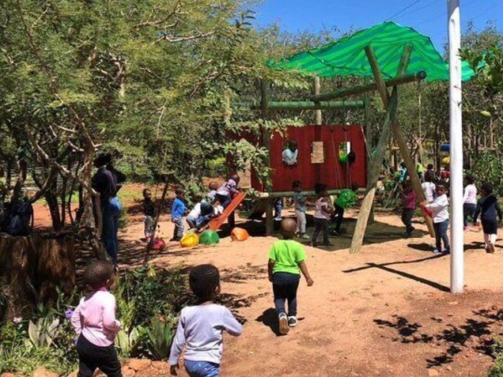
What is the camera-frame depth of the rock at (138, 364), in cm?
447.3
